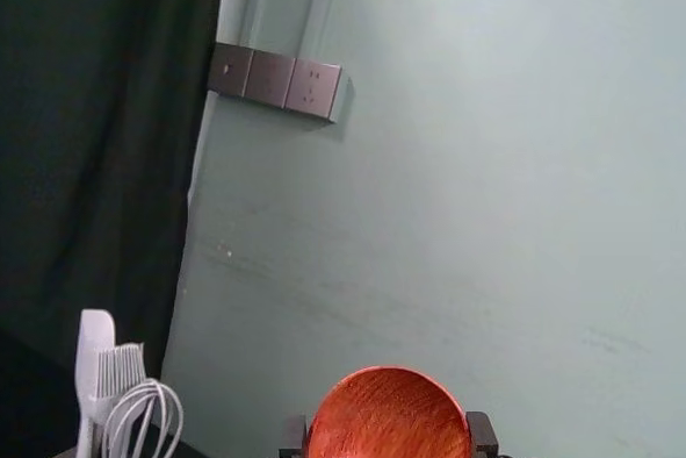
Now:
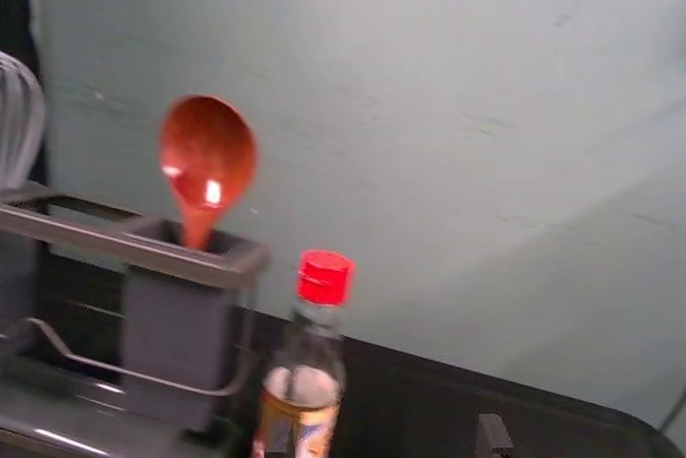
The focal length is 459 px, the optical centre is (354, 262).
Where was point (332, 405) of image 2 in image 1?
out of view
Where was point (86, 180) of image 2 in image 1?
[204, 324]
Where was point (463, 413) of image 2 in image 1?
out of view
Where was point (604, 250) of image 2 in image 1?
out of view
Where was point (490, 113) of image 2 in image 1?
[619, 330]
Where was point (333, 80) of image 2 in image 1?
[450, 273]
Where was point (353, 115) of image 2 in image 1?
[467, 309]
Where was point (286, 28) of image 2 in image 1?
[409, 219]
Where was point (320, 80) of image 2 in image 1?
[437, 271]
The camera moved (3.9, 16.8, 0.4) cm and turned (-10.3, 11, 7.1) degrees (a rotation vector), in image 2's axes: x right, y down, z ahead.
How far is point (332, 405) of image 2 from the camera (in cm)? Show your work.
Match in image 1: out of view, so can't triangulate
Depth by eye ≈ 27.7 cm
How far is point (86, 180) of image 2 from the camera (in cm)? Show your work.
Match in image 1: (204, 324)
Lens distortion: small
Without the rotation = (204, 324) rotated by (10.3, -11, -7.1) degrees = (106, 268)
Disparity in y = 268 - 180 = 88 px
Pixels from centre = 268 - 262 = 6 px
Depth = (focal length × move down - pixels from centre × move ahead) / disparity = (459 × 16.8 - 6 × 0.4) / 88 = (7711.2 - 2.4) / 88 = 7708.8 / 88 = 87.6 cm
